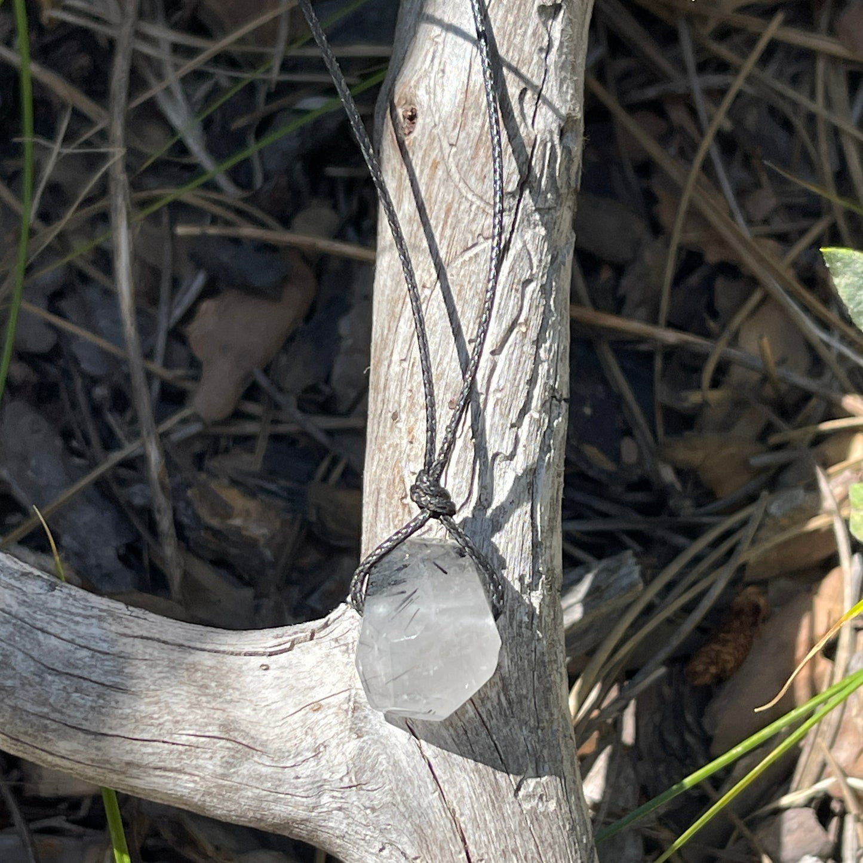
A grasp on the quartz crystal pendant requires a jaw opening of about 0.7 inches.
